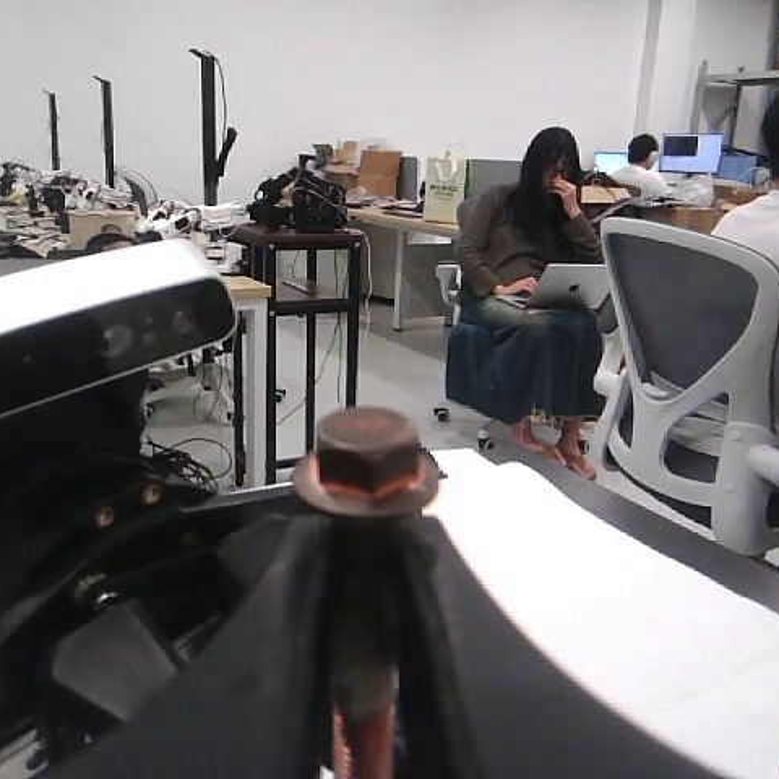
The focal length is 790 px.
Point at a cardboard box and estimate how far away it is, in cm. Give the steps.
Position in the image: (85, 223)
Edge pixels: (70, 229), (133, 229)
Size in pixels = 133 - 70 = 63 px
Physical size ≈ 15.2 cm
Depth = focal length * physical size / size in pixels = 790 * 15.2 / 63 = 190.6 cm
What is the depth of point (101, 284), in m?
0.20
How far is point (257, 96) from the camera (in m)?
5.06
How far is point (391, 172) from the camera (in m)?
5.62
